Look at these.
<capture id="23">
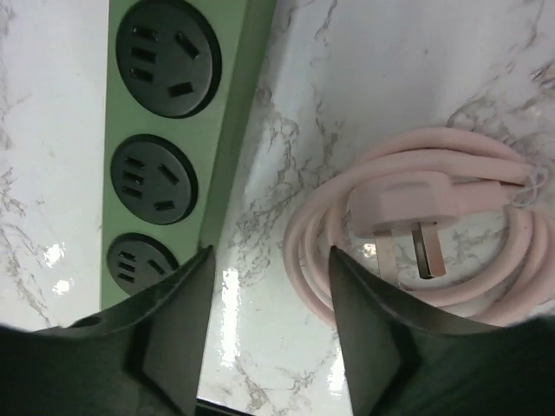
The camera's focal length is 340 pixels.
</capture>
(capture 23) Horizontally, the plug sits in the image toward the right.
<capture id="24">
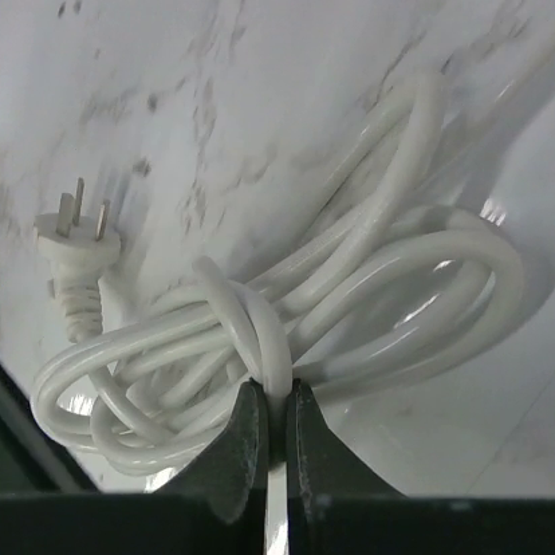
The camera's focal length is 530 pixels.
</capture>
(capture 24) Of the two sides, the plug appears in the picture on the left.
